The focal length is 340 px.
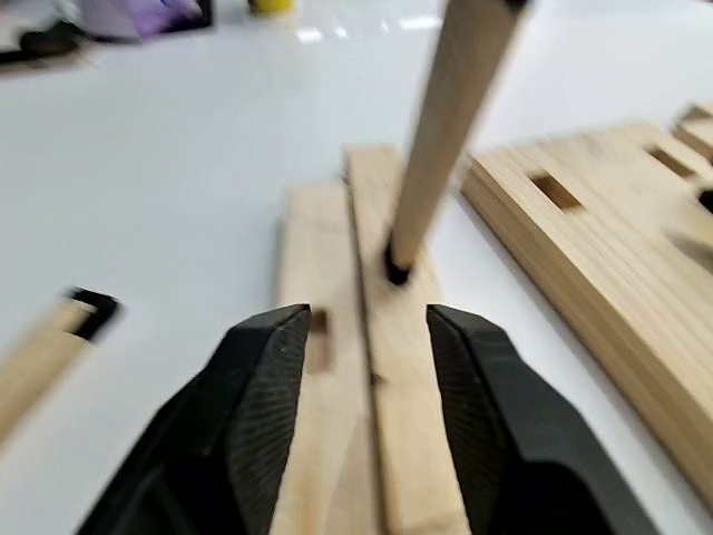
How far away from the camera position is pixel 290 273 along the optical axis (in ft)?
0.527

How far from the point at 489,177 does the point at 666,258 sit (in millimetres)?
94

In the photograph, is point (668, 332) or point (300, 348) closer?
point (300, 348)

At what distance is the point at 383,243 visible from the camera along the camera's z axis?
6.63 inches

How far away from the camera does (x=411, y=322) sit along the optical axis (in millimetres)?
142

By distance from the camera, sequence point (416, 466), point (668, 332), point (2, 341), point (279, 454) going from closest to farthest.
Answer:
1. point (279, 454)
2. point (416, 466)
3. point (668, 332)
4. point (2, 341)

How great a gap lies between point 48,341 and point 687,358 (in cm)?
26.6

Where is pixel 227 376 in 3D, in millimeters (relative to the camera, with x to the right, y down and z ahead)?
(-25, 16, 62)

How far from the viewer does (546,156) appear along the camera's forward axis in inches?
8.19

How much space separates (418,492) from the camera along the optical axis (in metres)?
0.104

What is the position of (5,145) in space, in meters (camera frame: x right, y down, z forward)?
(-0.296, -0.121, 0.273)

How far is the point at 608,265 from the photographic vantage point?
0.155m

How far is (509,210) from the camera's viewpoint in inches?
7.30

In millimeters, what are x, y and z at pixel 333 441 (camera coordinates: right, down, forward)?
(-10, 51, 114)

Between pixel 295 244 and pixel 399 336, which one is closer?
pixel 399 336

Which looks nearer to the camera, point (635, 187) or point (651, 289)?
point (651, 289)

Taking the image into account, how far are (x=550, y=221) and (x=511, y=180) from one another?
3.6cm

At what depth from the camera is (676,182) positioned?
19.4cm

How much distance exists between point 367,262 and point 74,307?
0.482 ft

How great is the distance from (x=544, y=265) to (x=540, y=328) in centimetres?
3.2

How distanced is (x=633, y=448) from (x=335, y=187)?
0.185m

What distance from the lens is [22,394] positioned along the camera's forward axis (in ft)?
0.446

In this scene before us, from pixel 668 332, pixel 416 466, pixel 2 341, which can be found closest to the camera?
pixel 416 466
